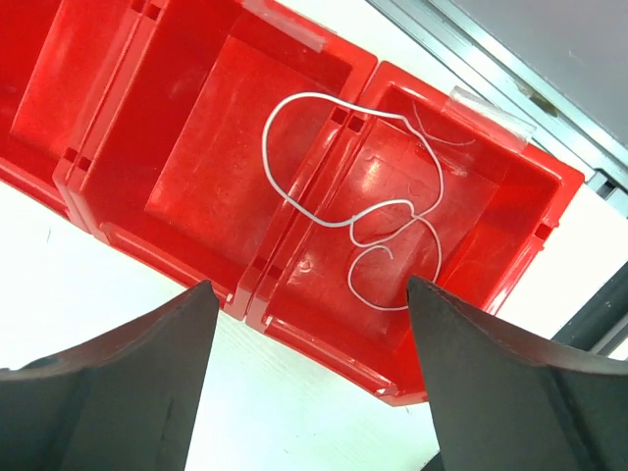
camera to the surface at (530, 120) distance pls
The surface at (530, 120) sits about 290mm away.
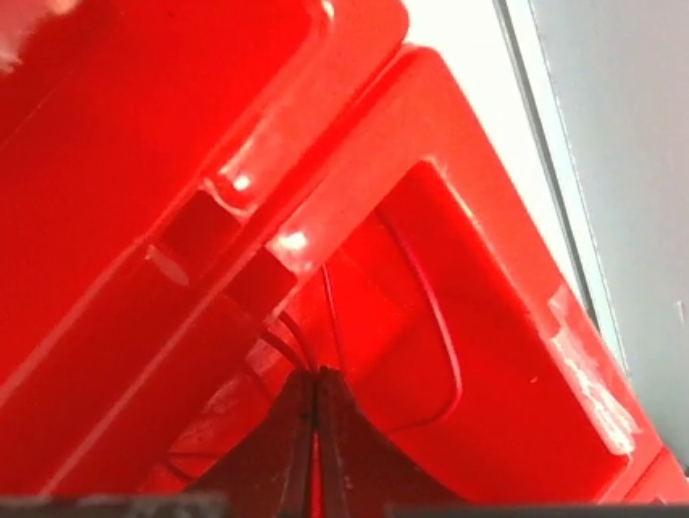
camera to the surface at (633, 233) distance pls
The surface at (633, 233) sits about 287mm away.
